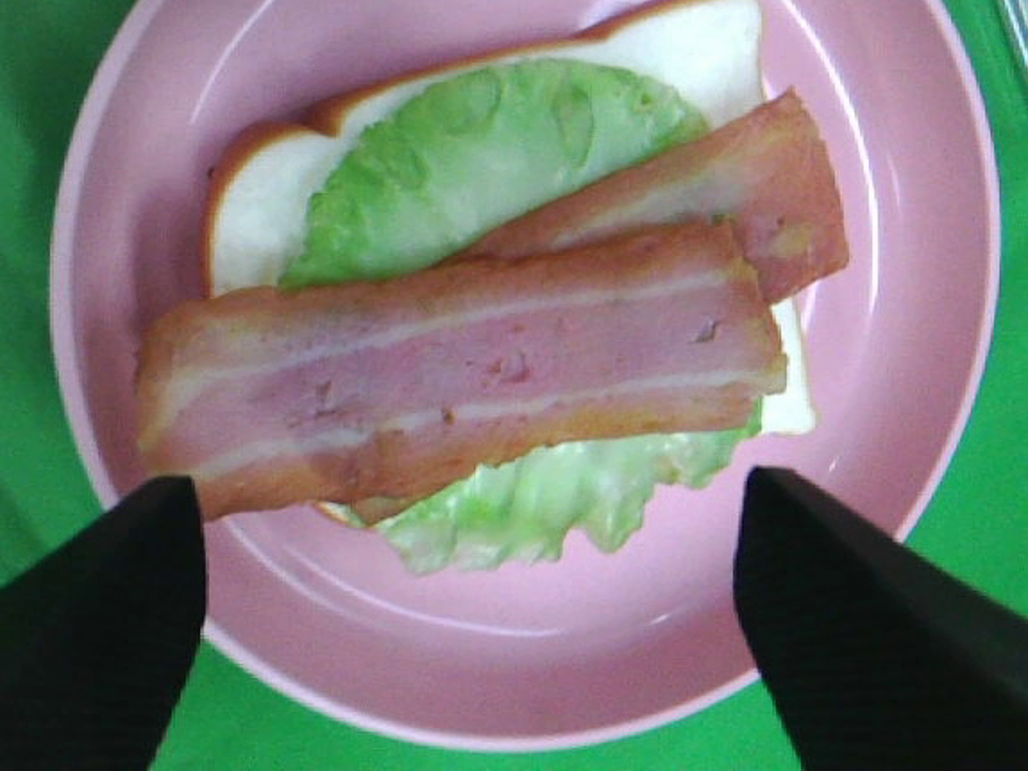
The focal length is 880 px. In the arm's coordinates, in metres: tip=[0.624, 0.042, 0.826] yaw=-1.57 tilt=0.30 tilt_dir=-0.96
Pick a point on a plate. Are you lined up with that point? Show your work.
Plate: pixel (279, 11)
Spot straight below the gripper: (393, 410)
Error right in the image ≈ -0.019 m
Error up in the image ≈ 0.077 m
Image right, in the arm's axes = (cos(yaw), sin(yaw)) = (cos(-1.57), sin(-1.57)) = (0.001, -1.000)
Image up, in the arm's axes = (-sin(yaw), cos(yaw)) = (1.000, 0.001)
Move = error right × image right + error up × image up = -0.019 × (0.001, -1.000) + 0.077 × (1.000, 0.001) = (0.077, 0.019) m
Goal = tip + move = (0.624, 0.042) + (0.077, 0.019) = (0.701, 0.061) m
Length of the move = √(0.077² + 0.019²) = 0.079 m
Lined up (within 0.02 m)? 0.079 ≥ 0.02, so no
